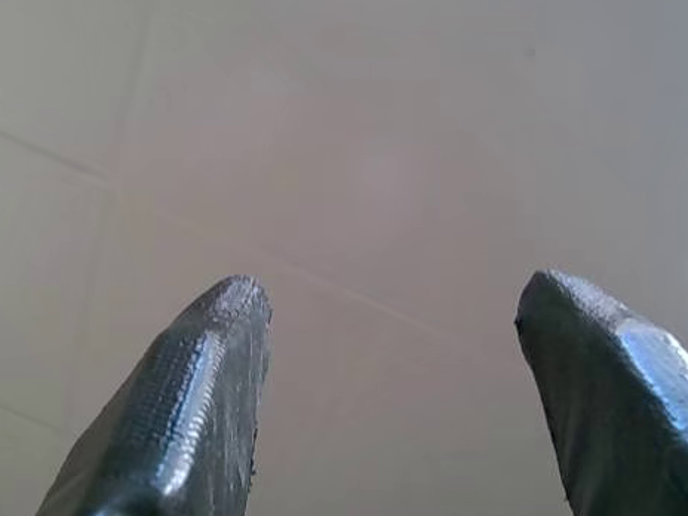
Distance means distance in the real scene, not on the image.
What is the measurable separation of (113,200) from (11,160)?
0.234 ft

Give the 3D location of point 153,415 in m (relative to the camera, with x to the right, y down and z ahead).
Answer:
(-0.020, 0.016, 0.062)

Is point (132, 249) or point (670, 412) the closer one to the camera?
point (670, 412)

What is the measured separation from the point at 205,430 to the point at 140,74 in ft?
1.032

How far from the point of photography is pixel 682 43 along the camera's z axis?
0.910ft

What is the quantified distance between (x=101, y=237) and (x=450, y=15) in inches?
10.12

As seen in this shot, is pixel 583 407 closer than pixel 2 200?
Yes

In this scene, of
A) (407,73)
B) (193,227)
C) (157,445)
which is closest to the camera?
(157,445)

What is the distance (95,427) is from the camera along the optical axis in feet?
0.214

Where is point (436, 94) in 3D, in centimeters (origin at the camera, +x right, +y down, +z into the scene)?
(4.8, -8.4, 30.8)

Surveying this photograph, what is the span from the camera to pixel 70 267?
41.1 cm

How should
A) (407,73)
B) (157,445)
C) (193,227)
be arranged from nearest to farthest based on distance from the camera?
(157,445) < (407,73) < (193,227)

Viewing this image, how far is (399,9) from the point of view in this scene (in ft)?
0.964

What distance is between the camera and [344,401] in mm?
408

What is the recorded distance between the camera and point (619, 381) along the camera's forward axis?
0.068 metres

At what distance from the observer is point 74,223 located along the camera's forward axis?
0.393m

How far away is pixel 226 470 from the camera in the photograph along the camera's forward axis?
7.1cm

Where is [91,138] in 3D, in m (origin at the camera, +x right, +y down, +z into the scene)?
(-0.153, -0.072, 0.362)

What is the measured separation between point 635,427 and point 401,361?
12.52 inches

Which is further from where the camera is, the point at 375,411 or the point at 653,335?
the point at 375,411

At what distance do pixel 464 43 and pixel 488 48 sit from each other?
12mm

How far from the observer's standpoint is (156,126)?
1.145 feet
